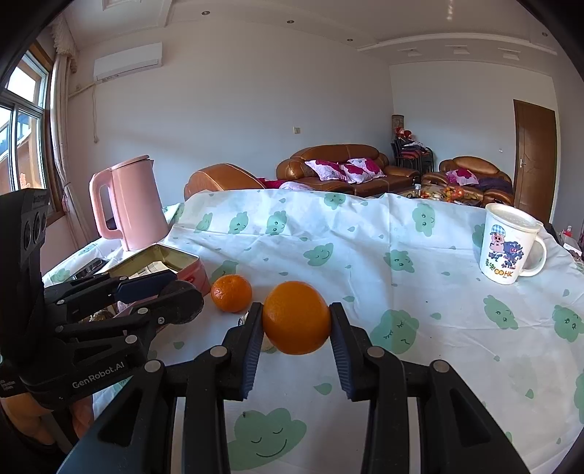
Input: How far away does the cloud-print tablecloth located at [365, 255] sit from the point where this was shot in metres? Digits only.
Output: 0.318
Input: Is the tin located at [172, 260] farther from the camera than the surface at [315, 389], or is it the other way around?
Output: tin located at [172, 260]
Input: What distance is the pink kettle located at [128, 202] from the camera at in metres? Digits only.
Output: 0.406
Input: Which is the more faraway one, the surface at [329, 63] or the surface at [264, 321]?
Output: surface at [329, 63]
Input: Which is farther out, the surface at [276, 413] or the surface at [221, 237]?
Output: surface at [221, 237]
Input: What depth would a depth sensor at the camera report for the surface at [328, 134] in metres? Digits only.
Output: 3.057
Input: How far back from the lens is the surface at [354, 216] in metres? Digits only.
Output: 0.392
